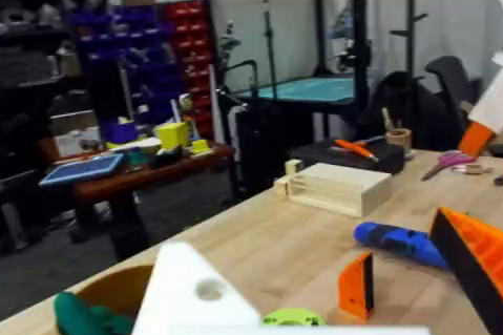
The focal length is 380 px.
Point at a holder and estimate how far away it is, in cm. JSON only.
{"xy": [124, 292], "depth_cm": 46.6}
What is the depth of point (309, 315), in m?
0.460
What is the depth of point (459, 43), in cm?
229.4
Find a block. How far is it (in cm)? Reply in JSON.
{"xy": [357, 286], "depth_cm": 45.8}
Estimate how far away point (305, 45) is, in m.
3.255
